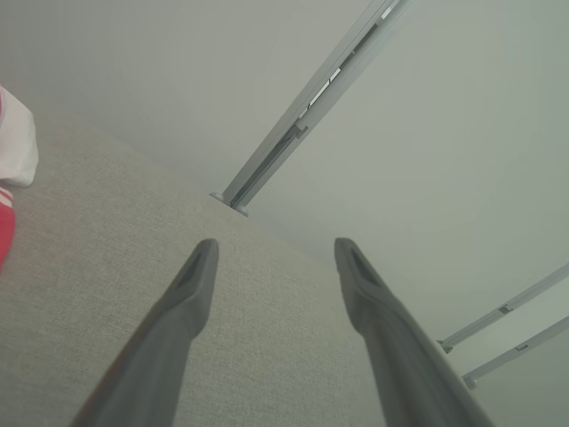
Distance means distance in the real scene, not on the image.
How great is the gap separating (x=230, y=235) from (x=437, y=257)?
75.5 centimetres

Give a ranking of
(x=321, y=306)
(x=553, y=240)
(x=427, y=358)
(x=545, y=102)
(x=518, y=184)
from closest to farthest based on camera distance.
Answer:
(x=427, y=358)
(x=321, y=306)
(x=545, y=102)
(x=518, y=184)
(x=553, y=240)

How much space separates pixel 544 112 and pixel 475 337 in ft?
2.807

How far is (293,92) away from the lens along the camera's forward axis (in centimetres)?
61.7

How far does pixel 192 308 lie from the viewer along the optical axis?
0.078 metres

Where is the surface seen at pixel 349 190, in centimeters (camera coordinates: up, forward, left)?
(6.1, 76.1, -16.8)

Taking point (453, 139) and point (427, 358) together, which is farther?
point (453, 139)

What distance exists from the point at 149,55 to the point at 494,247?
3.468 feet

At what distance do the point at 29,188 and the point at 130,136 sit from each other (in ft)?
1.475

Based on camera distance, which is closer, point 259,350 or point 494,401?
point 259,350

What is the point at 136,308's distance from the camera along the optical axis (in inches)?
8.57

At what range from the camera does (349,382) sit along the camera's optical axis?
0.322 m

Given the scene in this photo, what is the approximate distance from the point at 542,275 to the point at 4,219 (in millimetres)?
1342

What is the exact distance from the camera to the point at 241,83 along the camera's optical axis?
597mm

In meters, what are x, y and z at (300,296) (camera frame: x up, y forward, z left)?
(-0.107, 0.381, -0.021)

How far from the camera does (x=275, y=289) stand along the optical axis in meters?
0.357

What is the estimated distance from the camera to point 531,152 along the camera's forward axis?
0.733 m

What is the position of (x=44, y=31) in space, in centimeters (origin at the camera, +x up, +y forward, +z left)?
(34.1, 50.9, 45.0)

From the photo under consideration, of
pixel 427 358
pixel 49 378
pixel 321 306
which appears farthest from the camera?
pixel 321 306

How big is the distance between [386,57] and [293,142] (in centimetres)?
26.3

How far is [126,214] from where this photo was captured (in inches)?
11.13

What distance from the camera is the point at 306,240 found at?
0.839 meters

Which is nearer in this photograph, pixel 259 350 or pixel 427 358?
pixel 427 358
